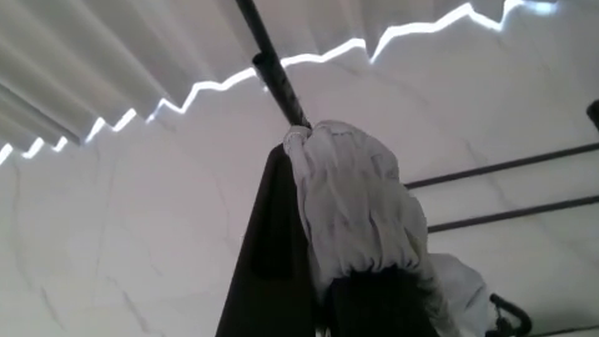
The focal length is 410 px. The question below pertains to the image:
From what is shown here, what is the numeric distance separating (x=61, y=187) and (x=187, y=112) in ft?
2.068

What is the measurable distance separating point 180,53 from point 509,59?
1.125 m

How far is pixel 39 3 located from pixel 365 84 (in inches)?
42.82

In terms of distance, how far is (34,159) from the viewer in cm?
174.1

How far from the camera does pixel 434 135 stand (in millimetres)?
1281

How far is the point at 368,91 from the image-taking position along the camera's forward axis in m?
1.415

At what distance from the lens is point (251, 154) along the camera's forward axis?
4.717 feet

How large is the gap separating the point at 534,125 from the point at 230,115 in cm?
100.5

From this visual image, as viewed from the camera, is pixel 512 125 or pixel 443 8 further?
pixel 443 8

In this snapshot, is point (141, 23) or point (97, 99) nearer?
point (141, 23)

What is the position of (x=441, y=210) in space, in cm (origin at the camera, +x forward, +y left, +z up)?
(117.2, -40.0, -11.9)

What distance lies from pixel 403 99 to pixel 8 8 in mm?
1293

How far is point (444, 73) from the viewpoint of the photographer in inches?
53.75

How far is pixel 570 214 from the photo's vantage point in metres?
1.077

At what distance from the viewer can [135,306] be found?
4.275ft

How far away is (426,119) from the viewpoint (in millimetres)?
1314

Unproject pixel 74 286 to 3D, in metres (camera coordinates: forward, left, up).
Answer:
(1.400, 0.819, -0.431)

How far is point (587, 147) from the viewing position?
1.136 m

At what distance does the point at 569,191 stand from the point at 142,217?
133.5 cm

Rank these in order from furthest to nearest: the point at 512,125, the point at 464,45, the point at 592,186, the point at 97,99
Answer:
the point at 97,99, the point at 464,45, the point at 512,125, the point at 592,186

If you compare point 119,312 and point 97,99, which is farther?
point 97,99

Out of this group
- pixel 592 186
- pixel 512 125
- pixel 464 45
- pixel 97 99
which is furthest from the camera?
pixel 97 99

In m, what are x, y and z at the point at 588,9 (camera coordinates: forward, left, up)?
(1.324, -0.910, 0.504)
